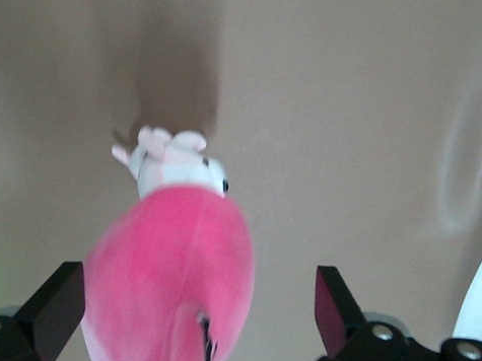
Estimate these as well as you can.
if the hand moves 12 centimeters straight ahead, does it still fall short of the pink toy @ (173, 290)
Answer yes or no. no
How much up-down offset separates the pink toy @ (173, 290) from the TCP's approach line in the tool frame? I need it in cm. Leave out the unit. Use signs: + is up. -3.0
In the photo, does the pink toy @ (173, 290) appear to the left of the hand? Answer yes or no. yes
